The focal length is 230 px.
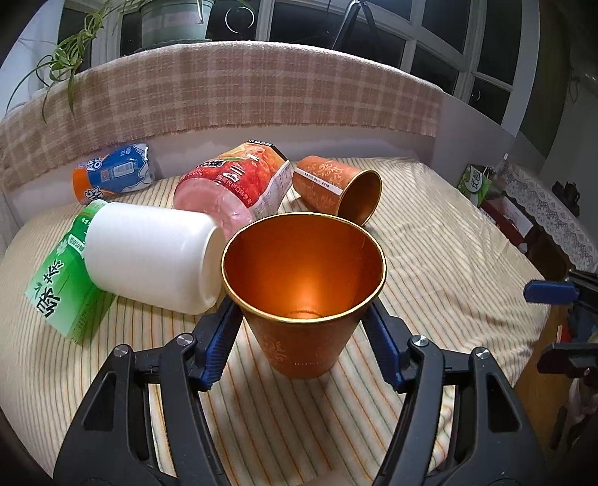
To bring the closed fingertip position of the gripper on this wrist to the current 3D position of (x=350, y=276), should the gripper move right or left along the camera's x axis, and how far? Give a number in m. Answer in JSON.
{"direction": "right", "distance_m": 0.029}

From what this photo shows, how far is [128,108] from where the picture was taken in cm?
20.9

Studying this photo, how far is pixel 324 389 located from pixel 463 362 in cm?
9.6

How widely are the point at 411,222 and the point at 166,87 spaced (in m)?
0.376

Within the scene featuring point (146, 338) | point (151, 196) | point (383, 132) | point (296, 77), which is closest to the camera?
point (146, 338)

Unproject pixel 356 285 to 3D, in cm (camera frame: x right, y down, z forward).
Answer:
(3.1, 2.7, 12.1)

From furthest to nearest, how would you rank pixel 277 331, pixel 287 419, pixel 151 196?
pixel 151 196 > pixel 287 419 > pixel 277 331

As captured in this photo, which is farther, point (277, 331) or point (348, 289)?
point (348, 289)

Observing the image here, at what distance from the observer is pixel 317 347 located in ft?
0.298

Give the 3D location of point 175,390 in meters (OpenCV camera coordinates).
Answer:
(-0.036, 0.045, 0.048)

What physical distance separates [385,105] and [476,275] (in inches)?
13.15

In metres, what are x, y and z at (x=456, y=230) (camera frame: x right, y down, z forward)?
(0.226, -0.009, 0.277)

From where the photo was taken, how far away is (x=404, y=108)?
38.2 centimetres

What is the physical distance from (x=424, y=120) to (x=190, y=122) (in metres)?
0.468

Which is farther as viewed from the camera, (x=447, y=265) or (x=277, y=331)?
(x=447, y=265)

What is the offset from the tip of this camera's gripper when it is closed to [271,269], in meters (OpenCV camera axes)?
(-0.016, -0.016, 0.001)

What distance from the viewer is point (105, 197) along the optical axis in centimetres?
23.1

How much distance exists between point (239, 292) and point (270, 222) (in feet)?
0.132

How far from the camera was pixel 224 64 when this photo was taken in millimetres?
231

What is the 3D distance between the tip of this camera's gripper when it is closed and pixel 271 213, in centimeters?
7.7

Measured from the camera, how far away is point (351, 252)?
0.122 m

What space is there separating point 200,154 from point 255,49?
0.578 feet

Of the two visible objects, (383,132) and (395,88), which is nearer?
(395,88)

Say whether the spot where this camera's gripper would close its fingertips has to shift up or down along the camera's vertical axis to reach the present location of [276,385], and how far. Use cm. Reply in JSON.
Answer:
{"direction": "down", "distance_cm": 6.1}

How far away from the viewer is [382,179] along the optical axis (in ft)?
1.159

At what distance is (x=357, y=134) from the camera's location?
0.394 metres

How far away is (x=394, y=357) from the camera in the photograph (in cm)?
6.9
